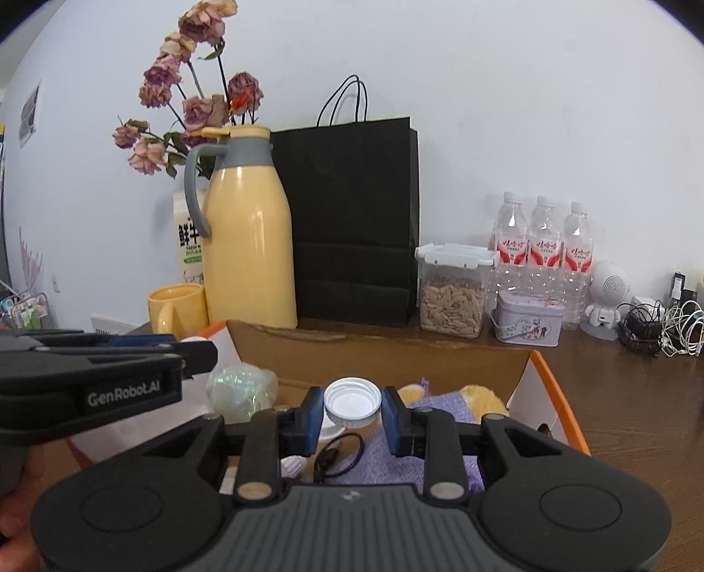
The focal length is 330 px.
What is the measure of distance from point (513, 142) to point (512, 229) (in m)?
0.161

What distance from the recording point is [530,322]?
0.437 m

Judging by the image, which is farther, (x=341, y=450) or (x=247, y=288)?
(x=247, y=288)

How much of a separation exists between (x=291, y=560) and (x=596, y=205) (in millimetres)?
660

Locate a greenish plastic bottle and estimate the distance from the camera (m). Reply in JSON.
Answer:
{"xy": [241, 390], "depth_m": 0.253}

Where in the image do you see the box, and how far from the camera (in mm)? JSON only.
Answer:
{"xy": [378, 351], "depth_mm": 314}

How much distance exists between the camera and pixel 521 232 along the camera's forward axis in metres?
0.488

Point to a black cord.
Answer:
(336,456)

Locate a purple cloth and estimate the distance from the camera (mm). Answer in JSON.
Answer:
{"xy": [396, 471], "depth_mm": 167}

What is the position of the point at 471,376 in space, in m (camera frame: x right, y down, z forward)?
(0.114, 0.057, 0.297)

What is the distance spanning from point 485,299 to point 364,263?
7.61 inches

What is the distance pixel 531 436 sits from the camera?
0.075 metres

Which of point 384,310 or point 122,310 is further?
point 122,310

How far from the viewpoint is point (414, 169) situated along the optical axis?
45.0cm

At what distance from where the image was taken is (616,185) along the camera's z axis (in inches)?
16.61

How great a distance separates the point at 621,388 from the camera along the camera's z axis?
31.5cm

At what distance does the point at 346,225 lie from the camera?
50.4 cm

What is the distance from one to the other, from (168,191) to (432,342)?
2.554 ft

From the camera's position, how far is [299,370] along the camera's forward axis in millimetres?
347

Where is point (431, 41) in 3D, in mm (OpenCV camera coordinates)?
(147, -516, 435)

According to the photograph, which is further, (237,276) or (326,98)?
(326,98)
